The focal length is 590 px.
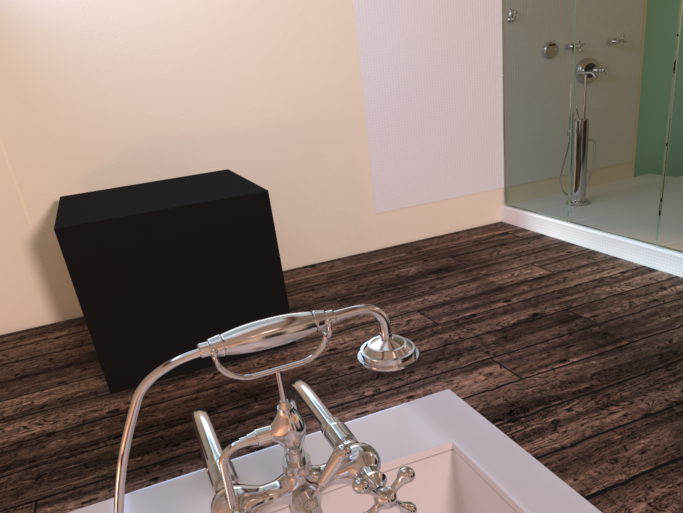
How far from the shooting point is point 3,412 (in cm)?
257

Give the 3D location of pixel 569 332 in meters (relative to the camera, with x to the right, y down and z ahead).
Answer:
(1.04, 0.24, 2.70)

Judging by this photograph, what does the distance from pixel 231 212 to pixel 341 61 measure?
5.30 feet

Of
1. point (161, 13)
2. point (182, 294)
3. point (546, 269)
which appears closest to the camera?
point (182, 294)

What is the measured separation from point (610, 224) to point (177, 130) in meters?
2.62

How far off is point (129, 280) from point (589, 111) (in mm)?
2747

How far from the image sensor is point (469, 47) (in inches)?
156

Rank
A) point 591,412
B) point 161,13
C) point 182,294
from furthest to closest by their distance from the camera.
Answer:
1. point 161,13
2. point 182,294
3. point 591,412

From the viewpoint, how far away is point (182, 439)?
2241 mm

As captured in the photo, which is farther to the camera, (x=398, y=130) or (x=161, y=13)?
(x=398, y=130)

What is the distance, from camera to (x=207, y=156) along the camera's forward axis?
3.52 m

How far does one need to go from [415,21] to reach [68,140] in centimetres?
222

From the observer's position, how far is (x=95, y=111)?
3.22 meters

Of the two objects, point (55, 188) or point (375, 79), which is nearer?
point (55, 188)

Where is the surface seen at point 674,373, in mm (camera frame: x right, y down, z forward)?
(1297, 364, 2301)

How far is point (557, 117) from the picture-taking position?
12.3 ft

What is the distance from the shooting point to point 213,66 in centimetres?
339

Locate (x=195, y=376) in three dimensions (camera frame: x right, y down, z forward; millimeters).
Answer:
(-664, 438, 2692)

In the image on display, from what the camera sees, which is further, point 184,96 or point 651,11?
point 184,96

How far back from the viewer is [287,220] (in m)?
3.84

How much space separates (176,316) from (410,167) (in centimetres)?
211

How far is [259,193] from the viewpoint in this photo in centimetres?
256

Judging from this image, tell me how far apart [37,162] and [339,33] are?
190cm
